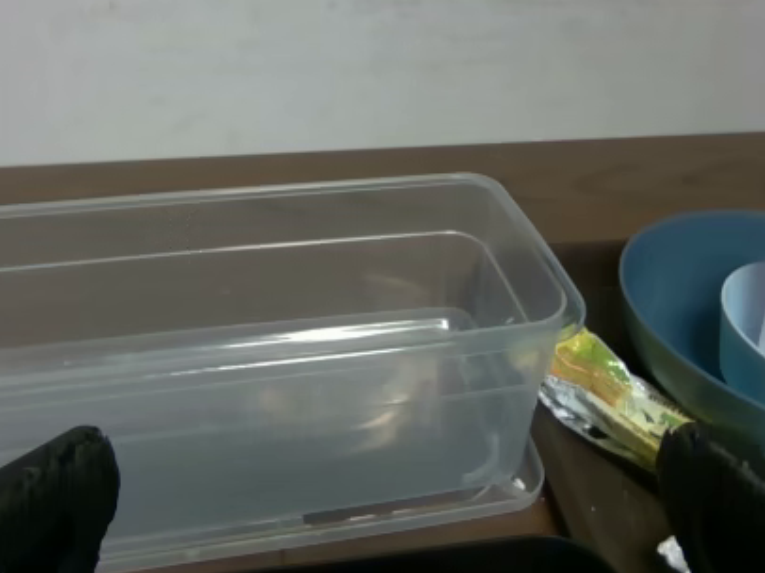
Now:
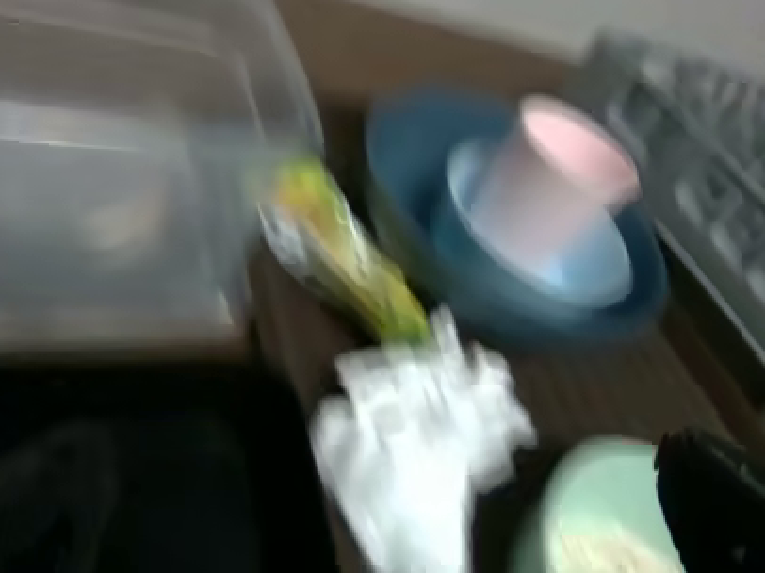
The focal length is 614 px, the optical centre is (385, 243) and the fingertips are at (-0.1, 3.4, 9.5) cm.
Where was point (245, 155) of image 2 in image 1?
[515, 340]
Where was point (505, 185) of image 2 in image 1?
out of view
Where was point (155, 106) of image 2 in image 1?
[408, 296]
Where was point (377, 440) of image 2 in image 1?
out of view
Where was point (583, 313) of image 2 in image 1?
out of view
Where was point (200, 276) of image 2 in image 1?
[488, 458]
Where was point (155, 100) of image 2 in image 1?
[407, 291]
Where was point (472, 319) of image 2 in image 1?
out of view
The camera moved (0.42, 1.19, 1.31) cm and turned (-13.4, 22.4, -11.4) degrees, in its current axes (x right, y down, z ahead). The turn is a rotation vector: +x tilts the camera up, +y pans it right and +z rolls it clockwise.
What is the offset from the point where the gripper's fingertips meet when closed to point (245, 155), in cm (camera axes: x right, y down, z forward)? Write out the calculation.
In image 1: (515, 340)
Lens distortion: small
With the camera's turn undone = (515, 340) rotated by (13.4, -22.4, 11.4) degrees = (265, 194)
Parallax in y = 194 − 155 = 39 px
Pixels from centre = 194 − 243 = -49 px
Depth = (focal length × move down − pixels from centre × move ahead) / parallax = (614 × 1.19 − (-49) × 1.31) / 39 = (730.66 − (-64.19)) / 39 = 794.85 / 39 = 20.4 cm
Right of the camera = (x − centre x) × depth / focal length = (245 − 385) × 20.4 / 614 = -4.7 cm
Down from the camera = (y − centre y) × depth / focal length = (155 − 243) × 20.4 / 614 = -2.9 cm
From the fingertips = (right, down, depth) − fingertips = (-4.7, -2.9, 20.4) − (-0.1, 3.4, 9.5) = (-4.6, -6.3, 10.9) cm
Is that point where the fingertips would close? no
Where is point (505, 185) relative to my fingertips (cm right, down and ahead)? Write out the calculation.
In image 1: out of view, so can't triangulate
Depth ≈ 34.0 cm
Right of the camera = (x − centre x) × depth / focal length = (505 − 385) × 34.0 / 614 = 6.6 cm
Down from the camera = (y − centre y) × depth / focal length = (185 − 243) × 34.0 / 614 = -3.2 cm
From the fingertips = (right, down, depth) − fingertips = (6.6, -3.2, 34.0) − (-0.1, 3.4, 9.5) = (6.7, -6.6, 24.5) cm
Is that point where the fingertips would close? no
